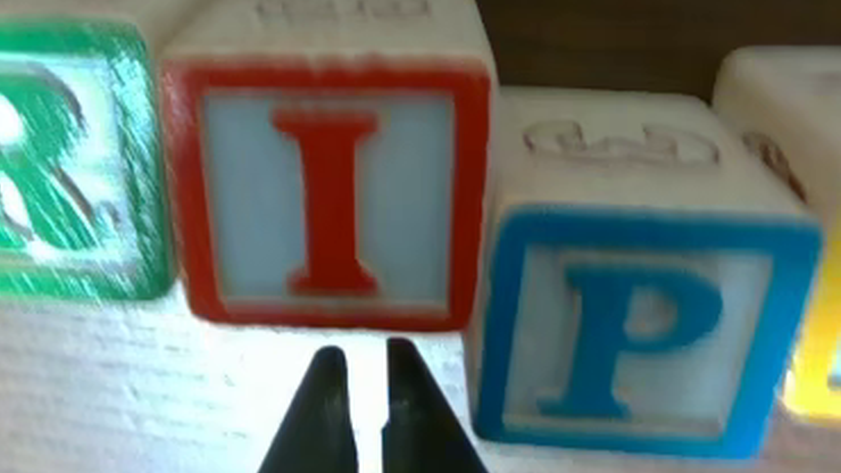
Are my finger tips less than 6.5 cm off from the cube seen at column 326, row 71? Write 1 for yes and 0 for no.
1

